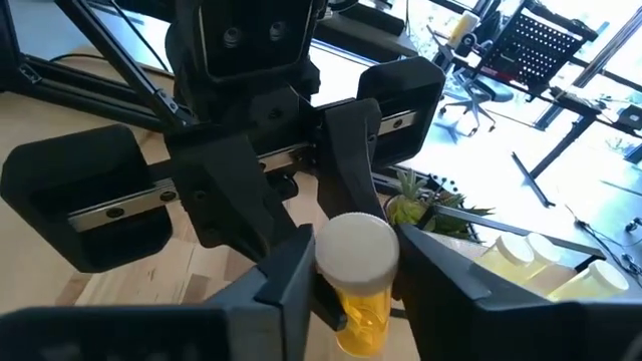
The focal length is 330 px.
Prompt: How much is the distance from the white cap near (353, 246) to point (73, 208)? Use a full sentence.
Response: From the white cap near (353, 246) to point (73, 208) it is 11.6 centimeters.

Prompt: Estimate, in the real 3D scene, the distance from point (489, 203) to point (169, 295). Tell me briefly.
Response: Going straight from point (489, 203) to point (169, 295) covers 244.0 centimeters.

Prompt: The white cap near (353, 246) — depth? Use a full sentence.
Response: The distance between the camera and the white cap near (353, 246) comes out to 9.9 centimeters.

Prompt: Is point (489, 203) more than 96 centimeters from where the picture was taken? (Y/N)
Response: Y.

